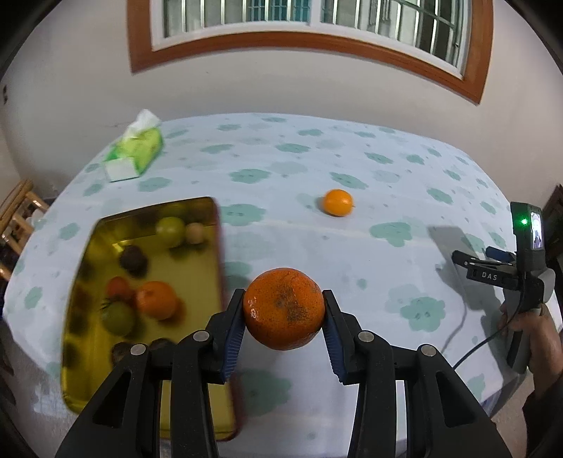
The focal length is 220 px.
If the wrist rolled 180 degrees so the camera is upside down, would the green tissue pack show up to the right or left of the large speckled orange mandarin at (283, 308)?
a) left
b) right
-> b) right
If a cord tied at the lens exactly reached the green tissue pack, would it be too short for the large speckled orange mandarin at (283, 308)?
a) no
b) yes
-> a) no
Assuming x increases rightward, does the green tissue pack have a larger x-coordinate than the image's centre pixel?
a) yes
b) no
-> b) no
